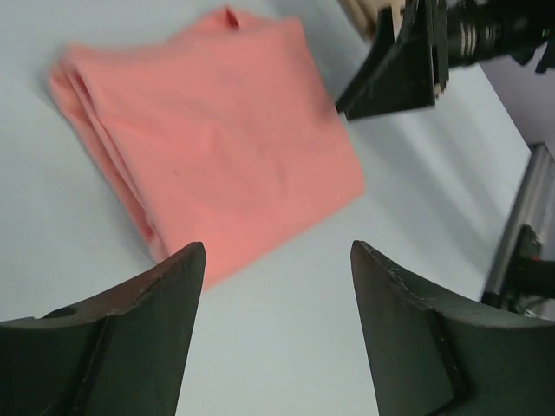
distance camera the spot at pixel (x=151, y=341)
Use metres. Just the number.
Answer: 0.091
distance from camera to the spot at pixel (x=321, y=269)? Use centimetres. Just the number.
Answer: 38.7
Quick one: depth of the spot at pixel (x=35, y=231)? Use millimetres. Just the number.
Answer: 255
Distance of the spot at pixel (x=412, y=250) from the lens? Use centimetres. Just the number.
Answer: 47.2
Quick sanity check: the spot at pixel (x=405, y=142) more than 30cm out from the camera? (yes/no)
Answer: yes
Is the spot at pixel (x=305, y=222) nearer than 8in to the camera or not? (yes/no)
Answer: no
